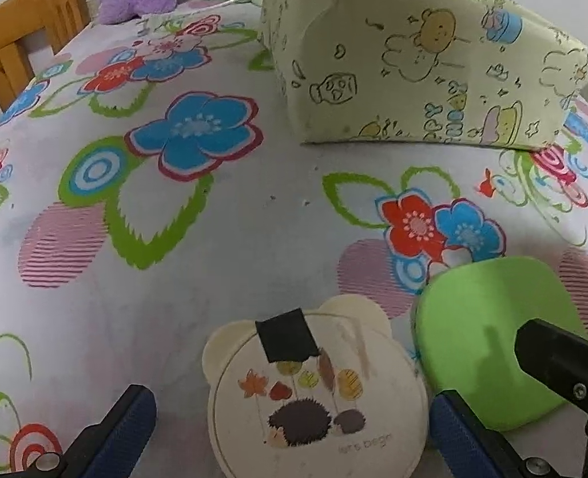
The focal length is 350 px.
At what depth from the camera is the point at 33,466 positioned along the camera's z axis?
0.177 feet

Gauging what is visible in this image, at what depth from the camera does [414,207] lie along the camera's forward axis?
0.560 ft

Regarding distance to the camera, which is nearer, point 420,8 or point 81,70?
point 420,8

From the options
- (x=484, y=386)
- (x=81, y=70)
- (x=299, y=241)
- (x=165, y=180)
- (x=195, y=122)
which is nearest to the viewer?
(x=484, y=386)

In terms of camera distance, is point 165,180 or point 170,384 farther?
point 165,180

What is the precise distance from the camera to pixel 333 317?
0.404 feet

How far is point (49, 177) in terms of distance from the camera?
182 mm

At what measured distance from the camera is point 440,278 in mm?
138

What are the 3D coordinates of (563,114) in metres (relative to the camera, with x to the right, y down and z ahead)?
(0.190, -0.098, 0.186)

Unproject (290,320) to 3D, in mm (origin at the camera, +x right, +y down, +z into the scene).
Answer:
(-1, 29, 121)

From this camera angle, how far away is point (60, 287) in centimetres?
13.6

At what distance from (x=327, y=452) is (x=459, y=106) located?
0.615 ft

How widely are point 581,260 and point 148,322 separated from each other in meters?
0.234

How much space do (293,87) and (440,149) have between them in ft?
0.329

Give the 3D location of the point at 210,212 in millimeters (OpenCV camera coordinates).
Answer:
(-39, -13, 164)

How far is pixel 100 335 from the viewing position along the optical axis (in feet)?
0.404

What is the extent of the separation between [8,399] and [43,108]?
259mm

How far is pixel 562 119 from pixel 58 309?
0.327m

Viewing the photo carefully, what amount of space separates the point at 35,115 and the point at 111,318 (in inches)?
9.39

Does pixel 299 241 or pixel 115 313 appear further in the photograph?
pixel 299 241

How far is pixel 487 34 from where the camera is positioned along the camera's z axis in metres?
0.137

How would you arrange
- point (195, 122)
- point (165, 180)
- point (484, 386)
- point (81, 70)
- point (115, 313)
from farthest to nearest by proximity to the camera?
point (81, 70) > point (195, 122) > point (165, 180) > point (115, 313) > point (484, 386)

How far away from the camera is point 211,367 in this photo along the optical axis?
11.1 centimetres
